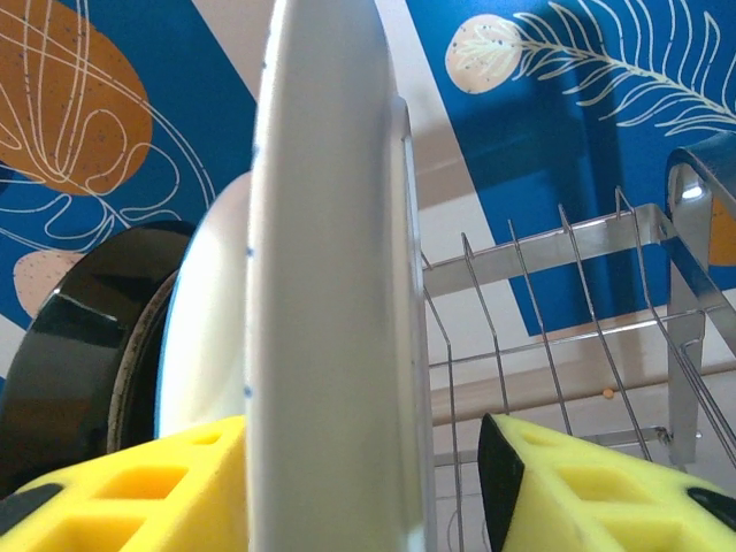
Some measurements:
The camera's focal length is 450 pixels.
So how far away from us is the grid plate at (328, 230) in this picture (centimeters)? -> about 6.0cm
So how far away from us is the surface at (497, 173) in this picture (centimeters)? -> about 36.0cm
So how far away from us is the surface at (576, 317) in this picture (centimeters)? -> about 47.2cm
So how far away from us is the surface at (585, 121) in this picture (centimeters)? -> about 32.7cm
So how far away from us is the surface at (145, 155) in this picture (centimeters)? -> about 36.5cm
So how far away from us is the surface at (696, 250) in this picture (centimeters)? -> about 24.3cm
